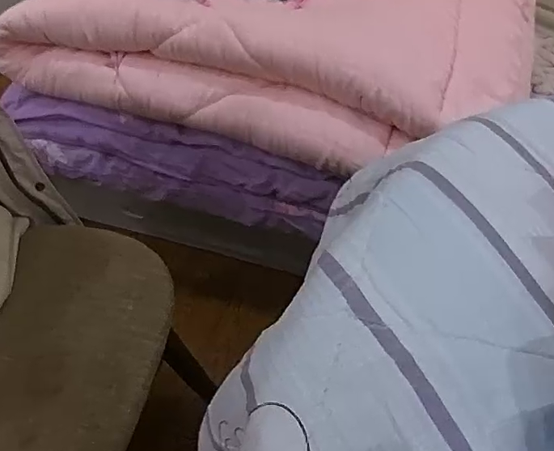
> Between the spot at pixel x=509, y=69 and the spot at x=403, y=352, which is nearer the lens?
The spot at x=403, y=352.
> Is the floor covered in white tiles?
No, it's brown and looks like wood.
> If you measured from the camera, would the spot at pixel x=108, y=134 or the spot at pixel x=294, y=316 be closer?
The spot at pixel x=294, y=316.
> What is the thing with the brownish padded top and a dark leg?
A chair.
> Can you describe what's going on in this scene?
It looks like a bedroom or living area with soft bedding. A folded pink quilt rests on crumpled purple fabric, and a pale blue quilt with grey stripes is bunched up at the right. A brownish padded chair stands at the left on a brown floor.
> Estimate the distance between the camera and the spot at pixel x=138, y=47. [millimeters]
Roughly 737 mm.
